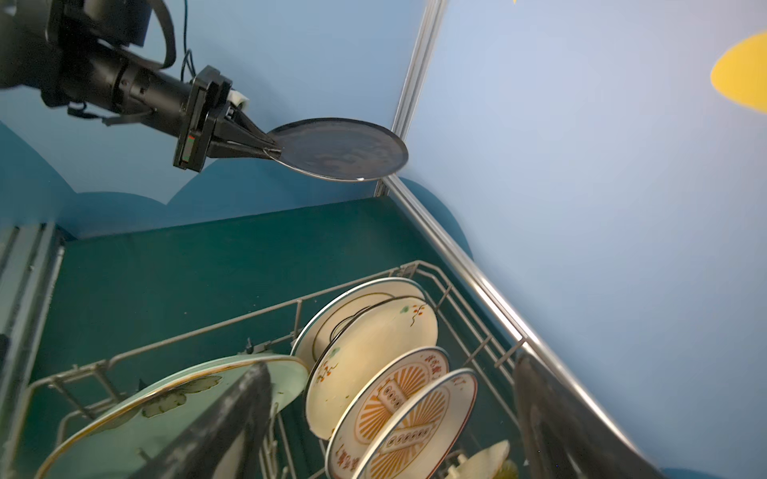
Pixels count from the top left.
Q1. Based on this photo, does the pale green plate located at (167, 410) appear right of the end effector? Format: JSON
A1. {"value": false}

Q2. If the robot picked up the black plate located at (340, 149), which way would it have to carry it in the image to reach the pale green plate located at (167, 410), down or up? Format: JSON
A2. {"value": "down"}

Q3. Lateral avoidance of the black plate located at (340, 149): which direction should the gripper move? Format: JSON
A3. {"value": "right"}

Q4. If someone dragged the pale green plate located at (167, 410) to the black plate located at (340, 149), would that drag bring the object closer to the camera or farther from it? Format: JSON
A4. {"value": "farther"}

